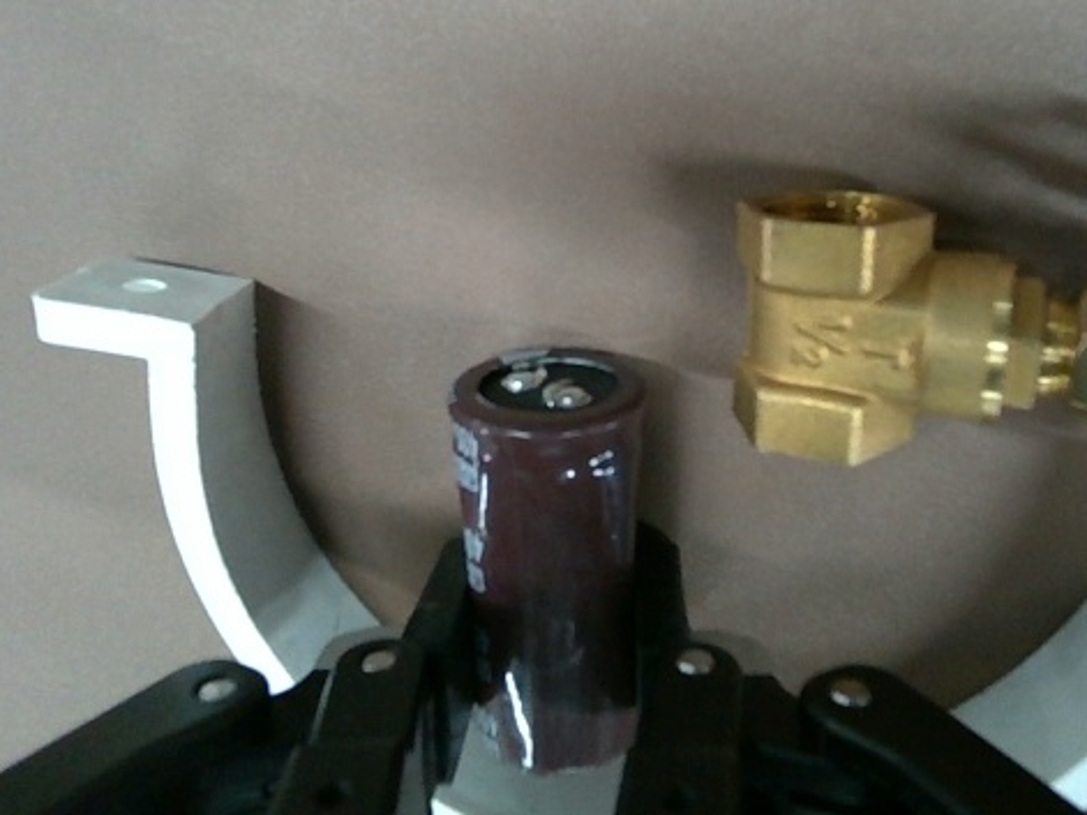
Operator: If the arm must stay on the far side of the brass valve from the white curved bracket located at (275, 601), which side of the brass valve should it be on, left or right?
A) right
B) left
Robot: A)
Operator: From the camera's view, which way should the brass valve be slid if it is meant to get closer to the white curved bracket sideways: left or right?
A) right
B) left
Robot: B)
